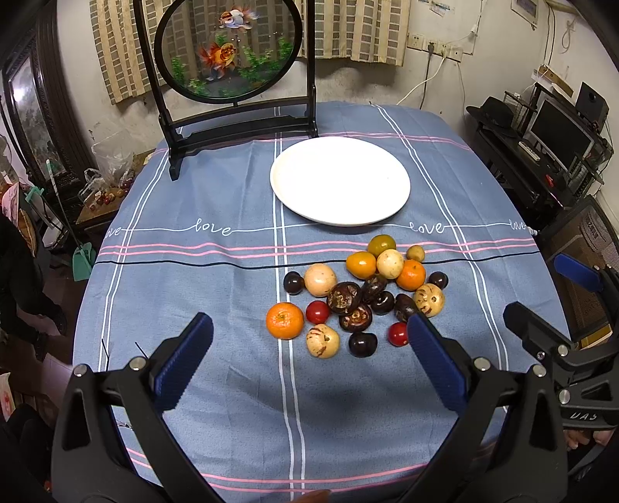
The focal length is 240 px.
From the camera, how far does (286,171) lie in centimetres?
44.1

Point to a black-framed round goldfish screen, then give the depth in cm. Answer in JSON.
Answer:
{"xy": [232, 50], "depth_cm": 33.9}

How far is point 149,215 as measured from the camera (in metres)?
0.40

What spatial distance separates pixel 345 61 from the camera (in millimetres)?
875

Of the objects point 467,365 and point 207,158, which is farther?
point 207,158

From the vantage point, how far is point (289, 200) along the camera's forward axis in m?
0.39

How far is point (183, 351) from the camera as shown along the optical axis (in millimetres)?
77

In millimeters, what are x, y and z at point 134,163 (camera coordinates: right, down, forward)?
(-932, -437, 963)

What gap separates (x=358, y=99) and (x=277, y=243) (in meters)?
1.06

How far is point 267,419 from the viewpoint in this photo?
0.22 m

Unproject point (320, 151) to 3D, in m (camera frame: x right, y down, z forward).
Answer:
(0.025, -0.199, 0.479)

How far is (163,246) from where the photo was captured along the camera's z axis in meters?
0.36

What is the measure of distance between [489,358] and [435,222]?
25.2 cm

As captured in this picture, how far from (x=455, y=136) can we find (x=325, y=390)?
742 millimetres

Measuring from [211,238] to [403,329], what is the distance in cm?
31.3

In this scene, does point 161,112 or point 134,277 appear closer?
point 134,277

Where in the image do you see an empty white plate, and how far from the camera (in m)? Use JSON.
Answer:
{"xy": [341, 180], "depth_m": 0.444}

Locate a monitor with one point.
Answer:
(557, 132)

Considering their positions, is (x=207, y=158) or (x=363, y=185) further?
(x=207, y=158)

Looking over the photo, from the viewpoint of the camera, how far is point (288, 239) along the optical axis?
371 millimetres
